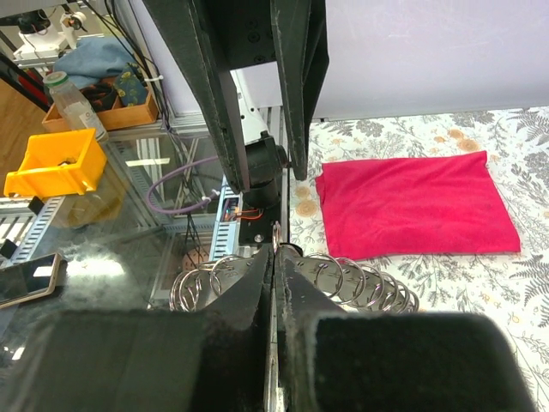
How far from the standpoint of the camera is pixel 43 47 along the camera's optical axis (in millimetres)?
1106

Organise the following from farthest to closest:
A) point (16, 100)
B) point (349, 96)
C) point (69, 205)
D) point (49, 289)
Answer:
point (16, 100) → point (349, 96) → point (69, 205) → point (49, 289)

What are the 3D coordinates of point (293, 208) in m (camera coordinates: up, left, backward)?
(0.003, -0.029, -0.608)

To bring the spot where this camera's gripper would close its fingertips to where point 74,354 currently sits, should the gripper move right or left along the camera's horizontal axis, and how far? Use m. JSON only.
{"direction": "left", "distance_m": 0.019}

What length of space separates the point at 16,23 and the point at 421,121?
50.70 inches

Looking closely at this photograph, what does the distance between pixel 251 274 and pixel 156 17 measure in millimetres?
104

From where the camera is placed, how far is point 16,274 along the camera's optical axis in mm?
563

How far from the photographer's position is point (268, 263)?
0.385 feet

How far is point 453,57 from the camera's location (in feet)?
2.33

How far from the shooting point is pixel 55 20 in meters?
1.13

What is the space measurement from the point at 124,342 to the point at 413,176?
2.089 feet

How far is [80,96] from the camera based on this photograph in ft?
2.35

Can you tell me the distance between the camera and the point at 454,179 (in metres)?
0.59

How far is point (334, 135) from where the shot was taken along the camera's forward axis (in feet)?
2.39

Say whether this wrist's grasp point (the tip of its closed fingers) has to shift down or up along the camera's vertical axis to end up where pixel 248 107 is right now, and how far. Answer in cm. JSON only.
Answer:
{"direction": "up", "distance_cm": 16.5}

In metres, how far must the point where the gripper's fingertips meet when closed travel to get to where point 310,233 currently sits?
0.42

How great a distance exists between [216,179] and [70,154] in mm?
340

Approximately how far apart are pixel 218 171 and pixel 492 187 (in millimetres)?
510

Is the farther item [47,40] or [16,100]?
[16,100]

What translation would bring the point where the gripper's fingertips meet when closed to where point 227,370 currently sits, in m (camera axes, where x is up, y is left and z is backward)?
(-0.001, 0.005, 0.109)

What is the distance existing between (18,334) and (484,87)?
3.346 feet

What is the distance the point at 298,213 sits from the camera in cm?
60.0

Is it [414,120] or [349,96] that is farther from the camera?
[349,96]

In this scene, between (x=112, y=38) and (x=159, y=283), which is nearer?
(x=159, y=283)

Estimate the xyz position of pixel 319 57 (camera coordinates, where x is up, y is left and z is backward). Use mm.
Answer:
(79, -22, -174)

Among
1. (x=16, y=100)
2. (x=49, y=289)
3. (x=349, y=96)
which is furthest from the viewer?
(x=16, y=100)

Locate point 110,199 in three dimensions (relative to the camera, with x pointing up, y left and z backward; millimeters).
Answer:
(21, 339, -676)
